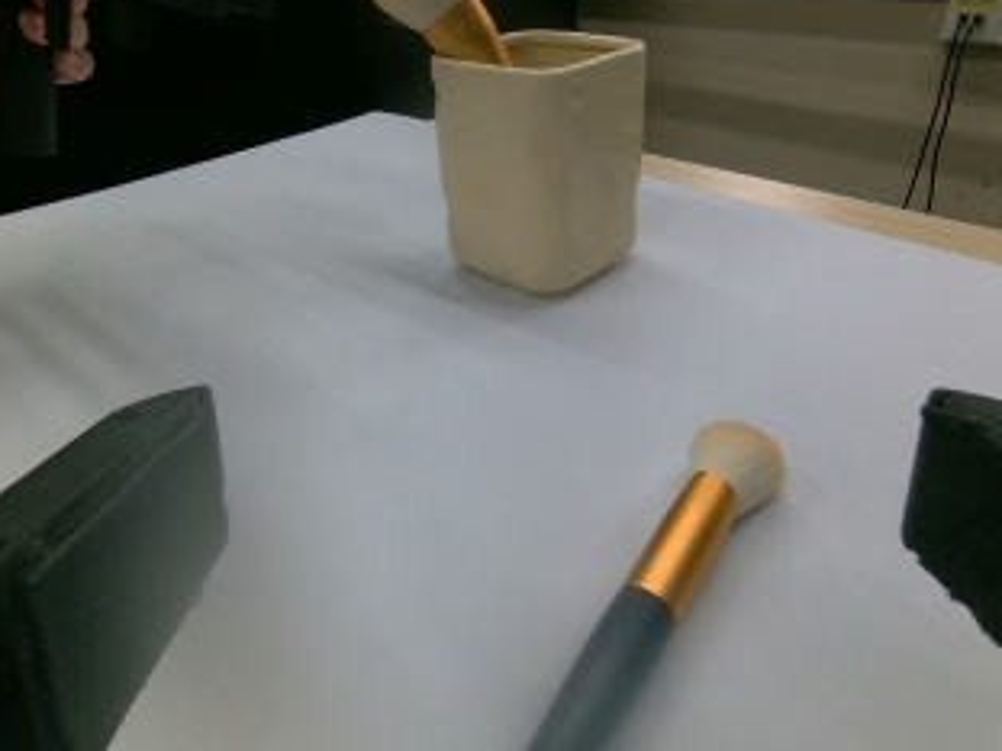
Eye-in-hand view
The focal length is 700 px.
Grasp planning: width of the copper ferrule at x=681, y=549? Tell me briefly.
Maybe 0.7 inches.
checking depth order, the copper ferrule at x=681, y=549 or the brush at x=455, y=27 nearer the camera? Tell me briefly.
the copper ferrule
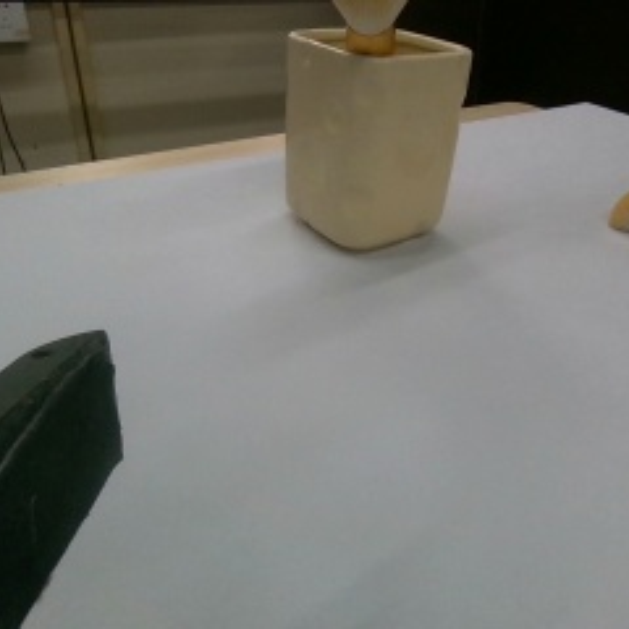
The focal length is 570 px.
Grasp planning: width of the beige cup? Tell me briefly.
Maybe 3.8 inches.
